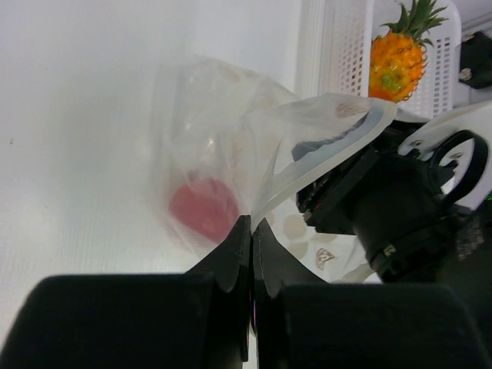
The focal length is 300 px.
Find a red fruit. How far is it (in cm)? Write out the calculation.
Pixel: (204, 204)
Edges: (191, 229), (221, 181)
Apparent size = sqrt((221 - 191)^2 + (229 - 181)^2) = 57 px
Real size ≈ 6.9 cm
Distance from the camera = focal length * real size / apparent size = 300 * 6.9 / 57 = 36.3 cm
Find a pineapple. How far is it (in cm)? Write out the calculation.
Pixel: (397, 53)
Edges: (377, 37), (424, 57)
Apparent size = sqrt((424 - 377)^2 + (57 - 37)^2) = 51 px
Real size ≈ 7.9 cm
Distance from the camera = focal length * real size / apparent size = 300 * 7.9 / 51 = 46.5 cm
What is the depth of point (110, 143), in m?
0.323
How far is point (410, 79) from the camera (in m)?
0.459
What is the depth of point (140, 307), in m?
0.032
